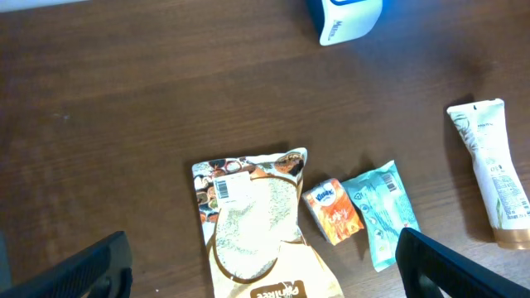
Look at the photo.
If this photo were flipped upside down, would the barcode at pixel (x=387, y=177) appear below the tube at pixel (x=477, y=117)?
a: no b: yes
a

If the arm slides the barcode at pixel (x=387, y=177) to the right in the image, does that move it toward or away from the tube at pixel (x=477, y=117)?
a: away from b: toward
b

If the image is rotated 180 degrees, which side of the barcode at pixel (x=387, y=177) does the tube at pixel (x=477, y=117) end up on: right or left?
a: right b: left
b

